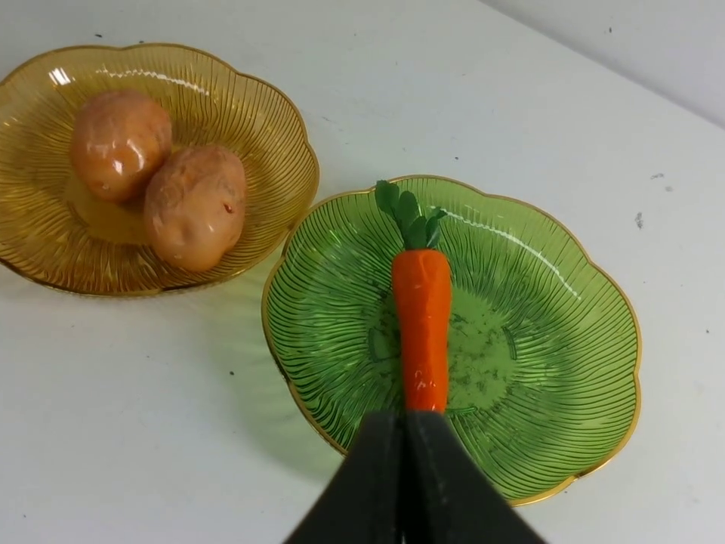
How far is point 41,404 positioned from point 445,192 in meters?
0.30

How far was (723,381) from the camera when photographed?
496 mm

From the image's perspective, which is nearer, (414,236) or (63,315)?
(63,315)

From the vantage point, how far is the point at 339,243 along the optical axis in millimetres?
487

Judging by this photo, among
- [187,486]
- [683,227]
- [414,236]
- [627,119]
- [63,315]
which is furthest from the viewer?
[627,119]

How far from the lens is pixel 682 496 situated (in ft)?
1.42

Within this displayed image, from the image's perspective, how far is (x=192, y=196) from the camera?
1.429 feet

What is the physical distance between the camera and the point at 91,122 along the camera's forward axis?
454mm

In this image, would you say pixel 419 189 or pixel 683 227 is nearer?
pixel 419 189

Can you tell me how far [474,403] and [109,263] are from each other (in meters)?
0.26

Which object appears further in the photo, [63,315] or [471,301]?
[471,301]

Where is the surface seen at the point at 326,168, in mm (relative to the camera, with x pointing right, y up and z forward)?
(-29, 85, 562)

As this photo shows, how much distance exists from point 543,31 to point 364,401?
1.667ft

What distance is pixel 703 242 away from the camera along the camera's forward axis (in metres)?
0.58

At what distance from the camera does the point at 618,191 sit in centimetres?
60.8

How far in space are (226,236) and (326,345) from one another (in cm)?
9.7

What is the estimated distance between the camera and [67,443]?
0.39 meters

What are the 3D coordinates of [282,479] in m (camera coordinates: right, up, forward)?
(-0.046, -0.120, 0.397)

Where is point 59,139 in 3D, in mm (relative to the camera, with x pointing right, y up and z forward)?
(-223, 97, 514)

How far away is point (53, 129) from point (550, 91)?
1.485 feet

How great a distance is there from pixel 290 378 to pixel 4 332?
181mm

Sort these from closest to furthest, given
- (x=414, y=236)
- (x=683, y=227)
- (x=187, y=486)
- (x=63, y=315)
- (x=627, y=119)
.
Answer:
(x=187, y=486) → (x=63, y=315) → (x=414, y=236) → (x=683, y=227) → (x=627, y=119)

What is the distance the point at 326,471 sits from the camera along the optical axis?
15.91 inches
